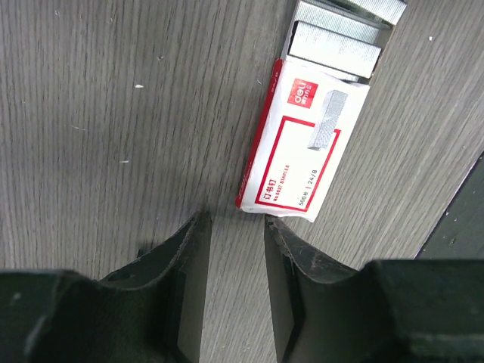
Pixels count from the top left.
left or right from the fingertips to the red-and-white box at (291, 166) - Right
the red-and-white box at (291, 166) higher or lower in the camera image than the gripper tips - Higher
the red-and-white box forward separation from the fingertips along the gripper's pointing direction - 0.8 cm
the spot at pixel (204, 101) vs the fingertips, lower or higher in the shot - Higher
